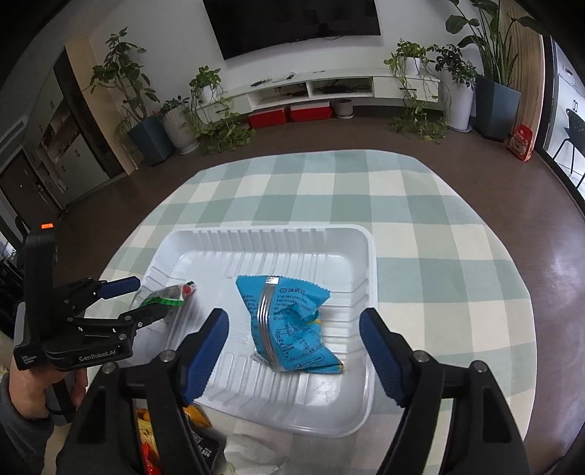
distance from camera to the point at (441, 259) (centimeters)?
21.3 cm
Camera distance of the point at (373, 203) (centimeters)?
28.6 cm
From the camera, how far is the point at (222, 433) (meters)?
0.153 m
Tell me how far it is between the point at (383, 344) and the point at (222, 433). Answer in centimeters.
18.3 cm
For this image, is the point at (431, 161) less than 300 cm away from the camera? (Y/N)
Y
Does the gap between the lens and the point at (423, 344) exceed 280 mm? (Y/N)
N
